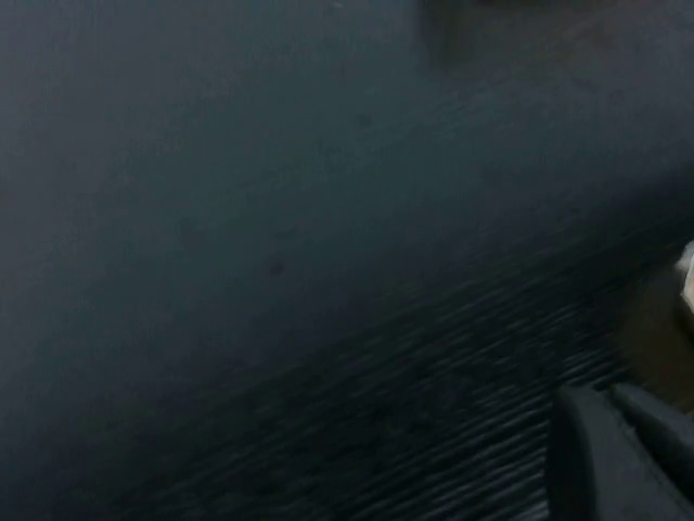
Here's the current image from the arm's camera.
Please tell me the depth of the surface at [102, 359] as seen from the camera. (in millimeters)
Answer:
Roughly 332 mm from the viewpoint.
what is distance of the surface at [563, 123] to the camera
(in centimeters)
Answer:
It's roughly 34.8 cm from the lens.
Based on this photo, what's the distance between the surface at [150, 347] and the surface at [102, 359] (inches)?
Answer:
Best guess: 1.0 in.
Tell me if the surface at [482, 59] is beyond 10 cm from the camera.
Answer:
Yes
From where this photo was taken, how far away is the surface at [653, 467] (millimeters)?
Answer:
85 mm from the camera.
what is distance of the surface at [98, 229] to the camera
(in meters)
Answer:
I'd estimate 0.357 m.
